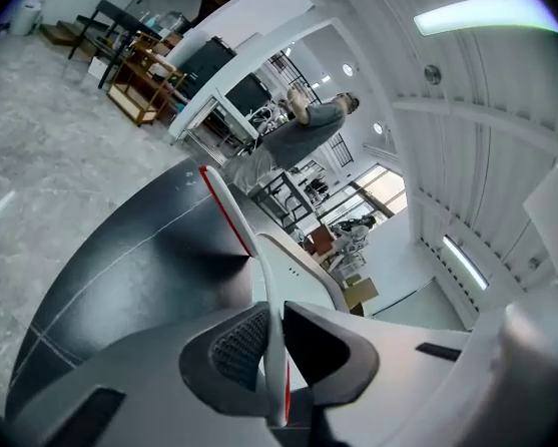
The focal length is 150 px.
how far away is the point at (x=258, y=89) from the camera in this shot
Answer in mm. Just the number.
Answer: 1712
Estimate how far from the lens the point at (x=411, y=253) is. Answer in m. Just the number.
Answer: 3.553
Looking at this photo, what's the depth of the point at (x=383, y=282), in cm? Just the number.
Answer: 368.1
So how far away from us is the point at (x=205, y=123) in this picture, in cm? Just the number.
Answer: 186.0
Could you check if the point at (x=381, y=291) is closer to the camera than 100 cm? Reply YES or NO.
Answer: NO
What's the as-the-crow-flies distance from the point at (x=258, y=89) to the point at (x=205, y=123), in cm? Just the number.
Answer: 90.3
